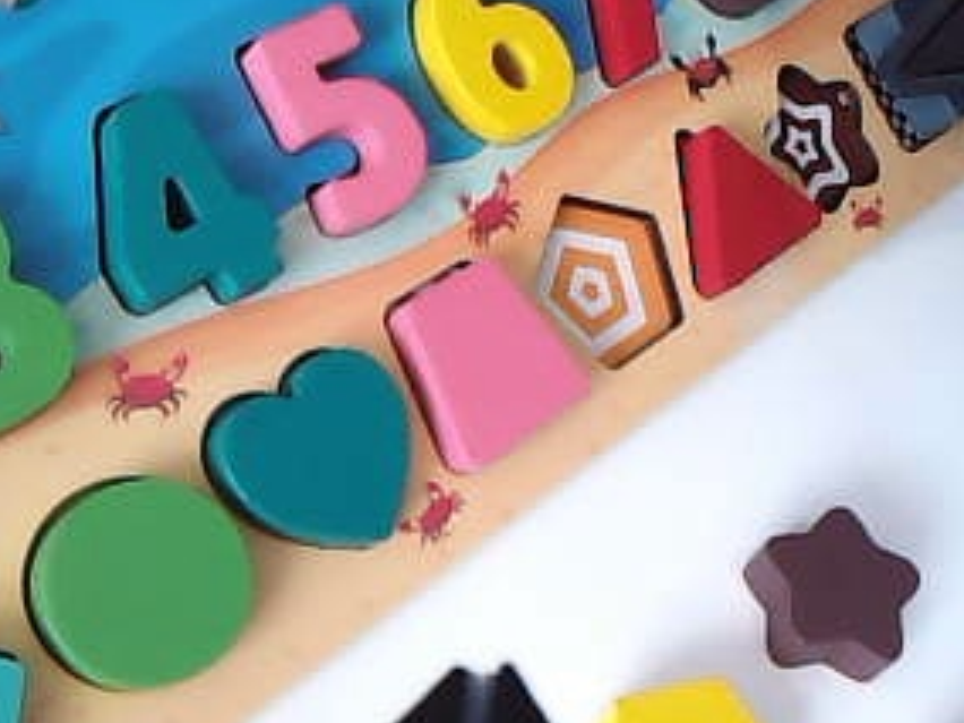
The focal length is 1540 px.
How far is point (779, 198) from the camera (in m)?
0.325
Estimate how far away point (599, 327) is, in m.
0.304
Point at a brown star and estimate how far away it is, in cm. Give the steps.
Location: (833, 592)
Endpoints: (765, 545), (895, 659)
Size in the image = sqrt((895 - 765)^2 + (659 - 545)^2) = 173 px
True size ≈ 3.4 cm
Depth = focal length * true size / size in the image = 1540 * 3.4 / 173 = 30.3 cm
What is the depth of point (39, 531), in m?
0.240
